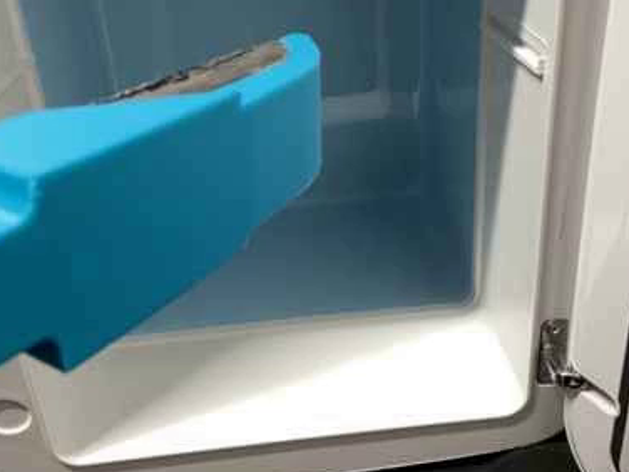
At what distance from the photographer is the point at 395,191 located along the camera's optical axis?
0.494 meters

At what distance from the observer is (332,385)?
1.162ft

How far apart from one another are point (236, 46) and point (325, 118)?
74 mm

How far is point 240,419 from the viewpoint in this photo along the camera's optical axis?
0.342 metres

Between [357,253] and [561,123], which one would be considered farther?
[357,253]

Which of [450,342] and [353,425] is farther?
[450,342]

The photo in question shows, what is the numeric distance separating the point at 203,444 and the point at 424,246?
0.180 metres

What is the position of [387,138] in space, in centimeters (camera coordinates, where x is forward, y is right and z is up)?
(47.7, 4.8, 6.5)

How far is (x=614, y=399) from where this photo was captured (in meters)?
0.286

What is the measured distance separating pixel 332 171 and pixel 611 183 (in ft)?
0.832

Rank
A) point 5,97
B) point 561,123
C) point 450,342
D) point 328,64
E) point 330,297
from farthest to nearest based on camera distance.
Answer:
point 328,64
point 330,297
point 450,342
point 5,97
point 561,123

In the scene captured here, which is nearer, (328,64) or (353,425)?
(353,425)

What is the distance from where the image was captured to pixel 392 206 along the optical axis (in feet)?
1.587

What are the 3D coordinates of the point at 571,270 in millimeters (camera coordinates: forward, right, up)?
(288, 101, -13)

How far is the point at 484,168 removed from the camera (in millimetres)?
347

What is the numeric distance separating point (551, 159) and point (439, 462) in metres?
0.157

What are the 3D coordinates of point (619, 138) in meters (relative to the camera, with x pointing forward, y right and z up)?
(0.243, 0.103, 0.033)

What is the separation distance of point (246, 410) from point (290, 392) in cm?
2.2

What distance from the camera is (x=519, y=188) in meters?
0.302

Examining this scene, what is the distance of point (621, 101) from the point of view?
237mm

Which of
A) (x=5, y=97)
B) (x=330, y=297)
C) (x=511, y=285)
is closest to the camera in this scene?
(x=5, y=97)

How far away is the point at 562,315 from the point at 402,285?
12.3cm

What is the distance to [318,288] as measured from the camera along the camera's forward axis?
1.367 feet
